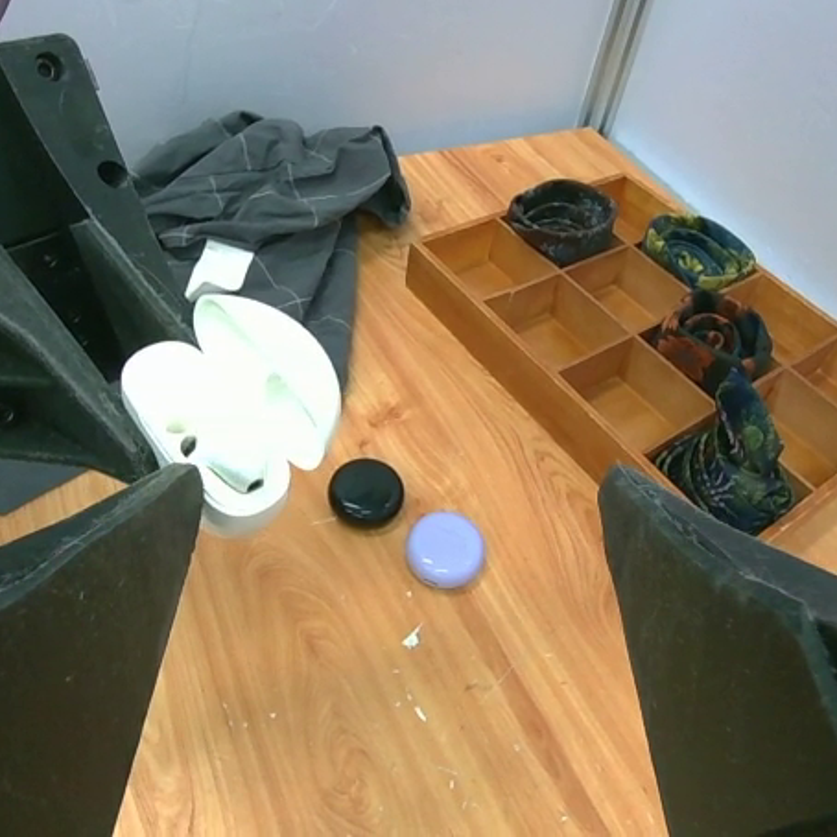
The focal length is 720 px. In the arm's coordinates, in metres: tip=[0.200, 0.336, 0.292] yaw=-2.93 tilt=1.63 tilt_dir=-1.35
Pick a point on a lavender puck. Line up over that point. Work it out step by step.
Lavender puck: pixel (445, 550)
Spot straight below the gripper: (336, 818)
Offset right in the picture ≈ 0.052 m
Offset up in the picture ≈ 0.142 m
Picture right, in the arm's axes = (cos(yaw), sin(yaw)) = (cos(-2.93), sin(-2.93)) = (-0.978, -0.210)
Picture up, in the arm's axes = (-sin(yaw), cos(yaw)) = (0.210, -0.978)
Move = offset right × picture right + offset up × picture up = 0.052 × (-0.978, -0.210) + 0.142 × (0.210, -0.978) = (-0.021, -0.150) m
New position = tip + move = (0.200, 0.336) + (-0.021, -0.150) = (0.179, 0.186) m
Distance to move = √((-0.021)² + (-0.150)²) = 0.151 m
Lined up before the move (within 0.02 m)? 0.151 ≥ 0.02, so no
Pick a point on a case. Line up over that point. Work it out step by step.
Case: pixel (223, 437)
Spot straight below the gripper: (336, 818)
Offset right in the picture ≈ -0.038 m
Offset up in the picture ≈ 0.012 m
Picture right, in the arm's axes = (cos(yaw), sin(yaw)) = (cos(-2.93), sin(-2.93)) = (-0.978, -0.210)
Picture up, in the arm's axes = (-sin(yaw), cos(yaw)) = (0.210, -0.978)
Move = offset right × picture right + offset up × picture up = -0.038 × (-0.978, -0.210) + 0.012 × (0.210, -0.978) = (0.040, -0.004) m
New position = tip + move = (0.200, 0.336) + (0.040, -0.004) = (0.240, 0.332) m
Distance to move = √(0.040² + (-0.004)²) = 0.040 m
Lined up before the move (within 0.02 m)? 0.040 ≥ 0.02, so no
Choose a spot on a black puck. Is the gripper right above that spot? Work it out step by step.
Black puck: pixel (367, 491)
Spot straight below the gripper: (336, 818)
Offset right in the picture ≈ 0.003 m
Offset up in the picture ≈ 0.180 m
Picture right, in the arm's axes = (cos(yaw), sin(yaw)) = (cos(-2.93), sin(-2.93)) = (-0.978, -0.210)
Picture up, in the arm's axes = (-sin(yaw), cos(yaw)) = (0.210, -0.978)
Move = offset right × picture right + offset up × picture up = 0.003 × (-0.978, -0.210) + 0.180 × (0.210, -0.978) = (0.035, -0.177) m
New position = tip + move = (0.200, 0.336) + (0.035, -0.177) = (0.235, 0.159) m
Distance to move = √(0.035² + (-0.177)²) = 0.180 m
Lined up (within 0.02 m)? 0.180 ≥ 0.02, so no
